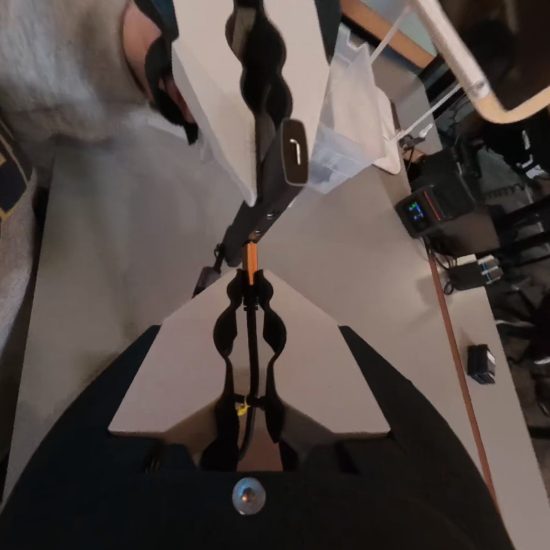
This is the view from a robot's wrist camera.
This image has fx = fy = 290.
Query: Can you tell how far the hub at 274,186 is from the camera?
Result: The depth is 99 mm.
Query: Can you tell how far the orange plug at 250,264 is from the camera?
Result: The depth is 134 mm.
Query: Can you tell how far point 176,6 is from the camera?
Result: The depth is 113 mm.
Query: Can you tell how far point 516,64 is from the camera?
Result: The depth is 451 mm.
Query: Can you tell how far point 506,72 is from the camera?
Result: The depth is 458 mm.
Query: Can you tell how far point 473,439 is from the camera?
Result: The depth is 457 mm.
